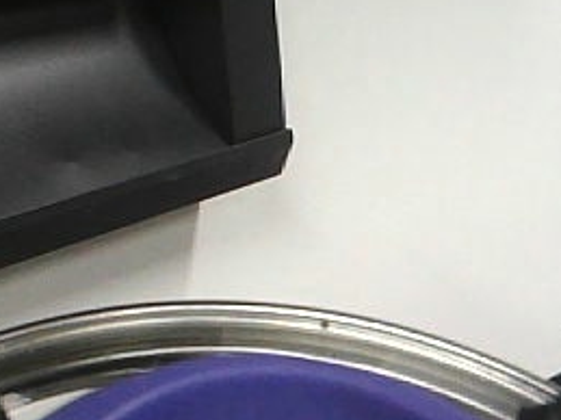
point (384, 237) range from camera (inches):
27
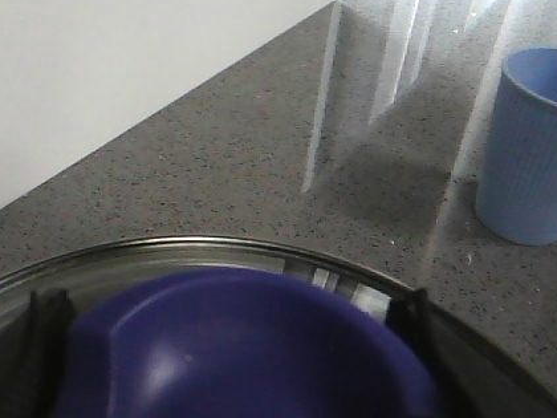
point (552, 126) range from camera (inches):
14
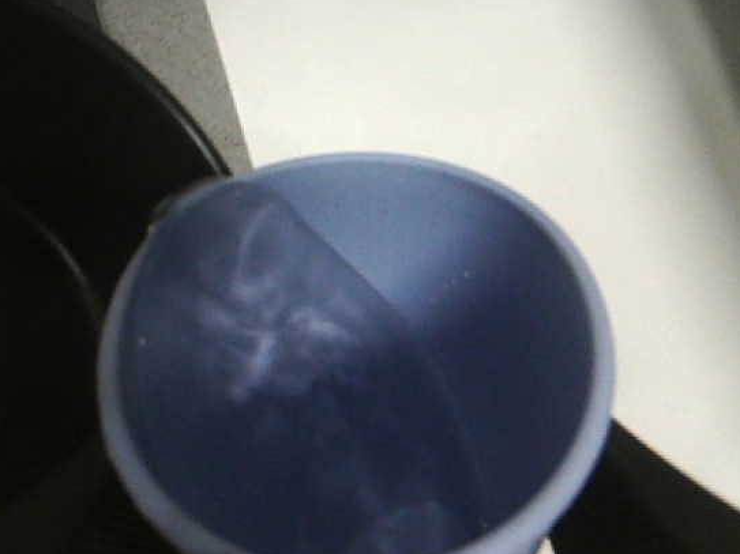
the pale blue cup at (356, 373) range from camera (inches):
6
